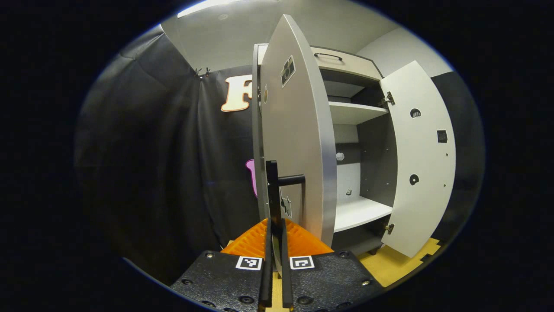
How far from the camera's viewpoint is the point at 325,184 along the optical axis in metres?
0.091

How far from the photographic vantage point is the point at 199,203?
303mm

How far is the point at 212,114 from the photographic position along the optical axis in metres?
0.320

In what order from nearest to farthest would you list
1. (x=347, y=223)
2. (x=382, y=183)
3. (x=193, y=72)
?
(x=347, y=223)
(x=382, y=183)
(x=193, y=72)

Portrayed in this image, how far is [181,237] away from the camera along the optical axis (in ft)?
0.706

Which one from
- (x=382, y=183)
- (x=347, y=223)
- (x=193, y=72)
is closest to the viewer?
(x=347, y=223)

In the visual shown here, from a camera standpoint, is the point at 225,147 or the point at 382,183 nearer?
the point at 382,183

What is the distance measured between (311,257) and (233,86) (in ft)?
1.359

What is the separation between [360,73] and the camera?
0.154 metres

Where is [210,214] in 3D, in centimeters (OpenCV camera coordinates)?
(-18.4, 17.6, 32.3)

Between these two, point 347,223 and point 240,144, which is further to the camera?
point 240,144

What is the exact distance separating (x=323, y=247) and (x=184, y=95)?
0.404m

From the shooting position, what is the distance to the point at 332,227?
3.67 inches

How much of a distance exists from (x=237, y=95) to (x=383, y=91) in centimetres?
33.8

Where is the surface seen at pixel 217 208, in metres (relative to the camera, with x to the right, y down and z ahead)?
(-0.156, 0.151, 0.324)

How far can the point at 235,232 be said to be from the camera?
0.328 meters

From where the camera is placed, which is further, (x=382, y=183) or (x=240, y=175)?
(x=240, y=175)

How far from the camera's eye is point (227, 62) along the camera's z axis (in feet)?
1.058

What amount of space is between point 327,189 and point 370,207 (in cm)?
18.7

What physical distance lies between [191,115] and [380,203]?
0.488m

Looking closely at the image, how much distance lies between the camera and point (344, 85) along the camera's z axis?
20.9cm

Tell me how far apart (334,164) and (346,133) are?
22.6 cm

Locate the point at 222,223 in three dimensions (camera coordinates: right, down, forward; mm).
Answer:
(-151, 208, 326)
